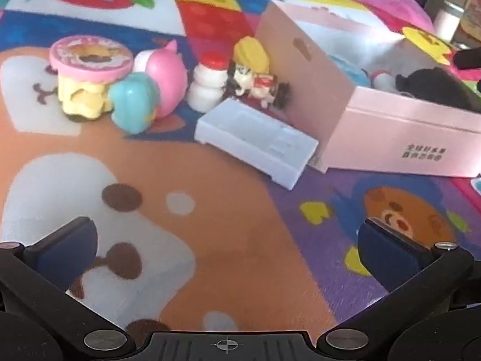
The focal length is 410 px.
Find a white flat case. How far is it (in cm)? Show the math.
Pixel: (258, 144)
Edges: (206, 113), (305, 166)
Span in the image = sqrt((305 - 206)^2 + (166 - 113)^2) = 112 px
Actual span ≈ 7.5 cm
Distance = focal length * actual span / span in the image = 410 * 7.5 / 112 = 27.5 cm
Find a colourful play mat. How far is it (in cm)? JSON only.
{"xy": [170, 209], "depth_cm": 21.9}
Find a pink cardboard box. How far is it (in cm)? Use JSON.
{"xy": [406, 138], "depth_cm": 29.8}
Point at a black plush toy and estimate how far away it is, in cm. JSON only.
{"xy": [438, 89], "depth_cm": 35.9}
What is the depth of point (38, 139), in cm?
23.2
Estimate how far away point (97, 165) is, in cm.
23.0
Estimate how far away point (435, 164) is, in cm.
32.6
